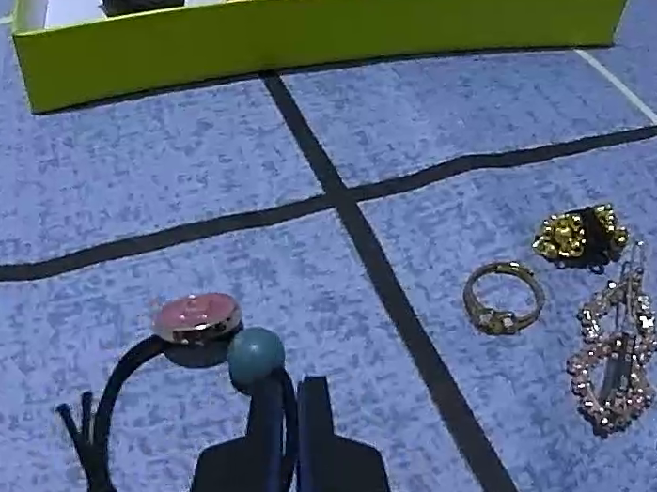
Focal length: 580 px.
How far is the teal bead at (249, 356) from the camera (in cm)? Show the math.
Actual span ≈ 1.4 cm
Opposite edges: (228, 372), (277, 337)
Span in the image = sqrt((277 - 228)^2 + (372 - 337)^2) = 60 px
Depth = focal length * actual span / span in the image = 580 * 1.4 / 60 = 13.5 cm
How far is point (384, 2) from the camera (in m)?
0.204
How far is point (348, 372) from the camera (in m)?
0.135
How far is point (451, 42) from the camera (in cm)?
22.7
